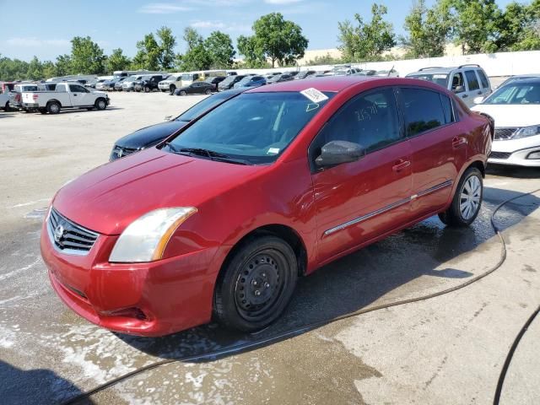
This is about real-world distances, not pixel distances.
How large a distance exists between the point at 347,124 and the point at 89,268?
227 cm

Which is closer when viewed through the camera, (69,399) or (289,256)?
(69,399)

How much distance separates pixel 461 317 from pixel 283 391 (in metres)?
1.56

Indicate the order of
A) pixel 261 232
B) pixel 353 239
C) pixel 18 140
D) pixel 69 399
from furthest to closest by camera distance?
pixel 18 140 → pixel 353 239 → pixel 261 232 → pixel 69 399

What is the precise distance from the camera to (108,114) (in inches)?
966

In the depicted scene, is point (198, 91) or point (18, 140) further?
point (198, 91)

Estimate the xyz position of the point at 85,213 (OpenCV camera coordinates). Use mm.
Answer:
(-1204, 74, 2982)

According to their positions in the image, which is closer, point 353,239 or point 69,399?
point 69,399

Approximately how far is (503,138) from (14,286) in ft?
24.6

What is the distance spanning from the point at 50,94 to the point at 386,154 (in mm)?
25565

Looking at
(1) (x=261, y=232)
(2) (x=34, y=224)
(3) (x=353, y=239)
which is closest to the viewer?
(1) (x=261, y=232)

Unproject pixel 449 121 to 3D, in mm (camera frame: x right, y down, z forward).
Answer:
(1900, -854, 4840)

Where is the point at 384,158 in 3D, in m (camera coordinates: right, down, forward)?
(0.99, -0.38, 3.96)

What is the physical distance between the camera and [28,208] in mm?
6859

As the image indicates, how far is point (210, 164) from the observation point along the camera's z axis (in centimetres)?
344

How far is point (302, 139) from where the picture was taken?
3.46 m

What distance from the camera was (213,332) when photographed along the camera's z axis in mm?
3326

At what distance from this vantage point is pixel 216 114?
441 centimetres

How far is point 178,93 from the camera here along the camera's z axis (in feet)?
127

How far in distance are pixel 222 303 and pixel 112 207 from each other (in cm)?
95

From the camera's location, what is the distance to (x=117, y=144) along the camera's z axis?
7.74 meters

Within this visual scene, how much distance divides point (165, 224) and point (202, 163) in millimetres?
837

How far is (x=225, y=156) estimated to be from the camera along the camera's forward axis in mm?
3564
